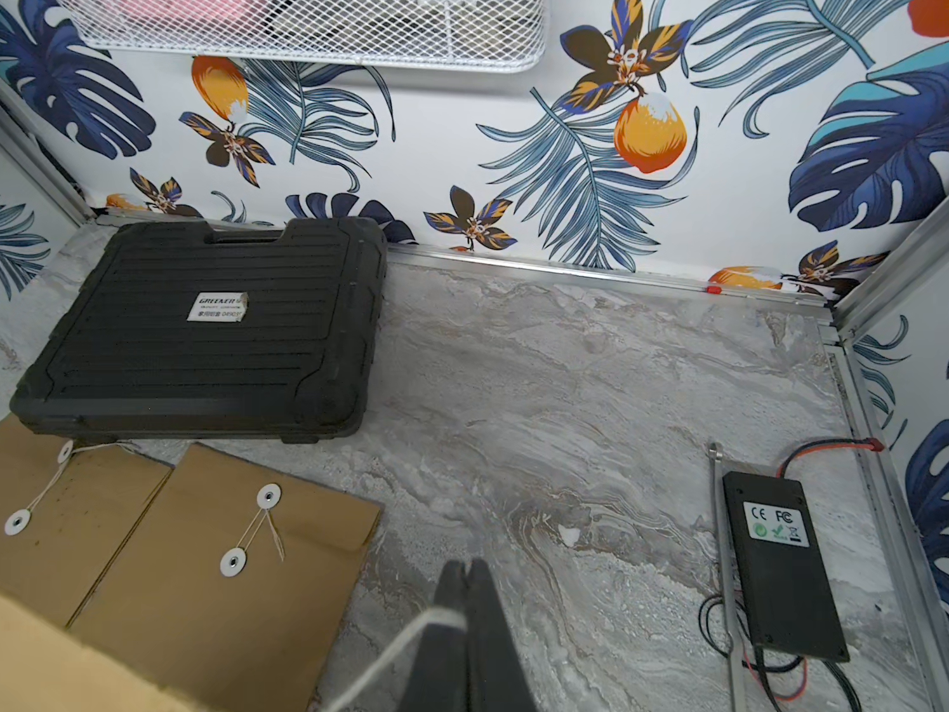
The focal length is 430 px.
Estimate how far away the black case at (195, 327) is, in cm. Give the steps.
Real size ≈ 36.2 cm
Edges: (57, 325), (375, 331)
Size in the image = √((375 − 57)² + (331 − 325)²) = 318 px
Depth = focal length × real size ÷ size in the image = 430 × 36.2 ÷ 318 = 48.9 cm
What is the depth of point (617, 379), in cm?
52.5
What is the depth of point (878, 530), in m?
0.43
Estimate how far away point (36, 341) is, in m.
0.58
